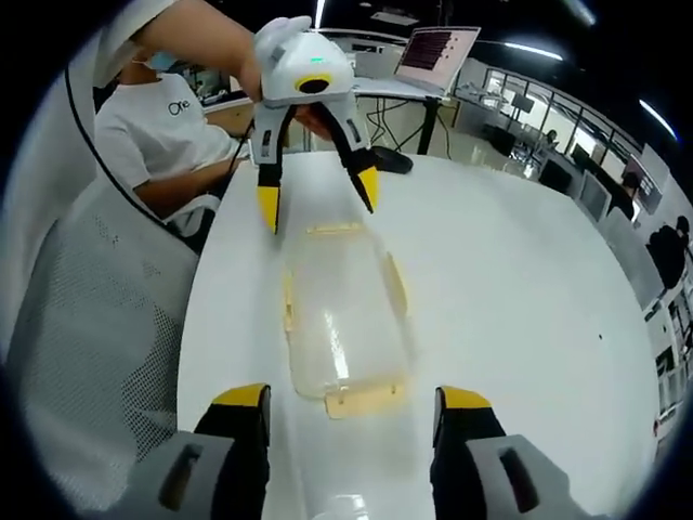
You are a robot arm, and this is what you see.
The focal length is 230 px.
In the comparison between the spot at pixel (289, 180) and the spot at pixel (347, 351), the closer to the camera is the spot at pixel (347, 351).
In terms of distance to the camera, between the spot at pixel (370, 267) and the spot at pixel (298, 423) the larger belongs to the spot at pixel (370, 267).
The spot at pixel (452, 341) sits 0.197 m from the camera.
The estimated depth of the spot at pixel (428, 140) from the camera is 0.631 m.
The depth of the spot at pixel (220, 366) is 0.166 m.
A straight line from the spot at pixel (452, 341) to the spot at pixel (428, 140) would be 0.698 m long.
